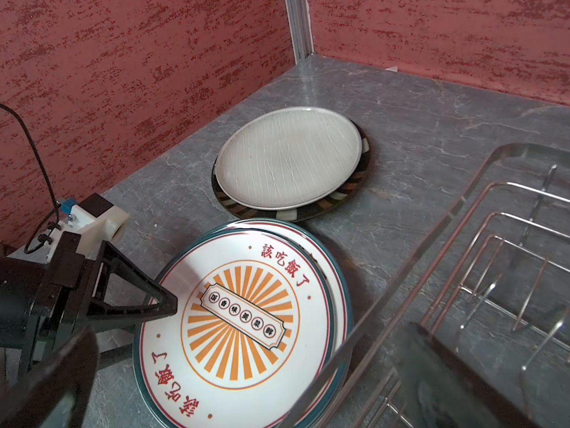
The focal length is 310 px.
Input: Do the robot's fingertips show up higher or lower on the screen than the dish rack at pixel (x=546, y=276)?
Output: lower
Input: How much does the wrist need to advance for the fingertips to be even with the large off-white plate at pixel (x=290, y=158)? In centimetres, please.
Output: 34.6 cm
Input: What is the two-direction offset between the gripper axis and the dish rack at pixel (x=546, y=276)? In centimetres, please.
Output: 26.5 cm to the right / 11.1 cm down
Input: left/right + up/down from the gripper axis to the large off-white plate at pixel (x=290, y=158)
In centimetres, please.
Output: 7.3 cm to the right / 10.2 cm down
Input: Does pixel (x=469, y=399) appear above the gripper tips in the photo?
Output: no
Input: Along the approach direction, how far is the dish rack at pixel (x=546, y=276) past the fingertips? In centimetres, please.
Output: 13.5 cm
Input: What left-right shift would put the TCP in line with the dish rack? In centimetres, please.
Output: 26.5 cm to the right
